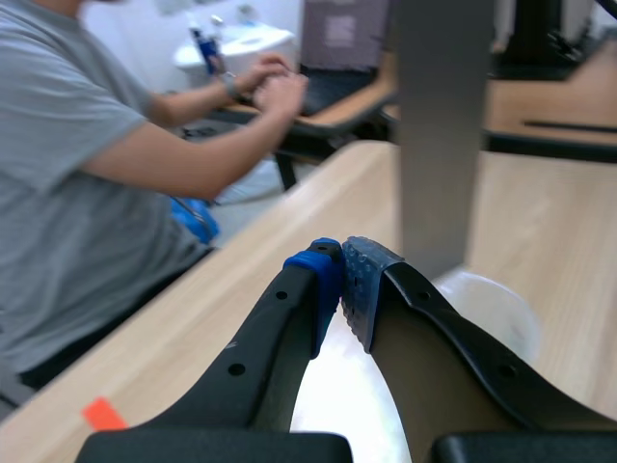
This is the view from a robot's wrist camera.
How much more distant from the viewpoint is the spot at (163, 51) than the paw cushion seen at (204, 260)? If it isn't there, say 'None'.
None
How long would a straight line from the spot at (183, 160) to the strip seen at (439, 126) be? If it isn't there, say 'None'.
approx. 50.9cm
